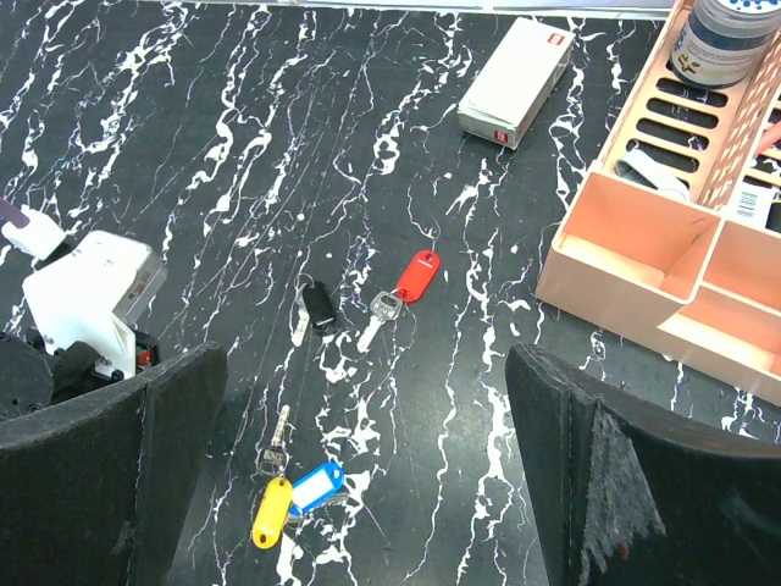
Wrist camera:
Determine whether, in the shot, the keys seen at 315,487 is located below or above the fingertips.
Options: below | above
below
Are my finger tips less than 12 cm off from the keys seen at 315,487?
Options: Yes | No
No
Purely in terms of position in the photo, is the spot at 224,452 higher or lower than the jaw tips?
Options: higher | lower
lower
